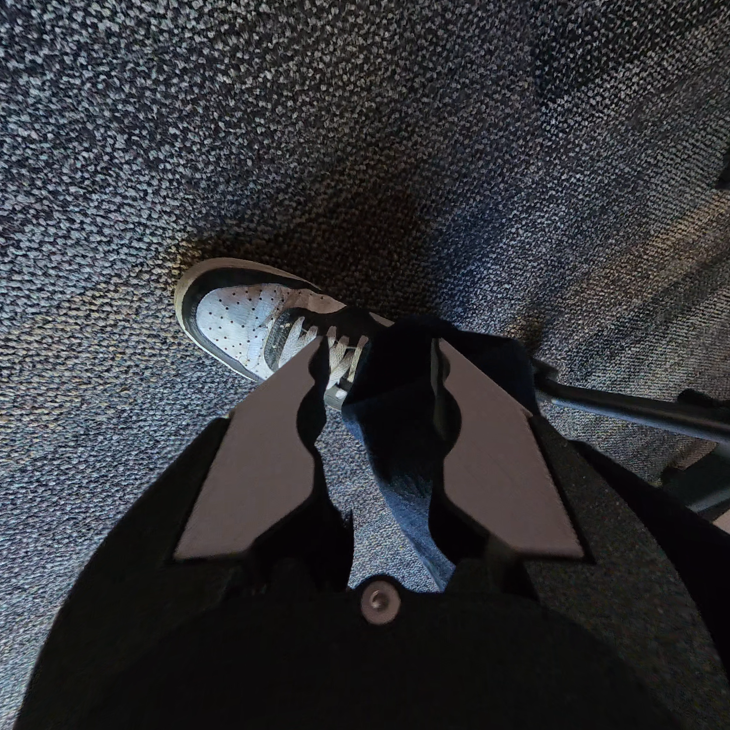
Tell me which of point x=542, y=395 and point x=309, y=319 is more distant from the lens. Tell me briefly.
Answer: Farther: point x=542, y=395
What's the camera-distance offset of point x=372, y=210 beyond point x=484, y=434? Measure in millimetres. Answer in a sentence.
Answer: Point x=372, y=210 is 261 millimetres farther back.
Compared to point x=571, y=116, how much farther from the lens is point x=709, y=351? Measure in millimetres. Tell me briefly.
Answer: Approximately 263 millimetres.
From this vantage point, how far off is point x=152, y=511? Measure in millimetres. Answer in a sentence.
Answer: I'd say 70 millimetres.
